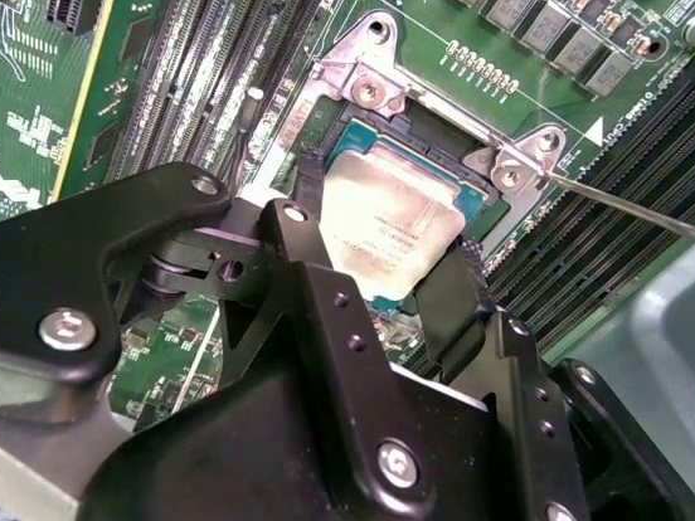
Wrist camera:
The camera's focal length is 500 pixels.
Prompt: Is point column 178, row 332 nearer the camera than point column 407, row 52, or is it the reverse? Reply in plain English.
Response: Of point column 178, row 332 and point column 407, row 52, nearest the camera position is point column 407, row 52.

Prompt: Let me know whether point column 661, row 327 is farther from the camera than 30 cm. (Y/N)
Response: N

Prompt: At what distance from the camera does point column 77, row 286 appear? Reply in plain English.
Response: In this image, the depth of point column 77, row 286 is roughly 6.8 cm.

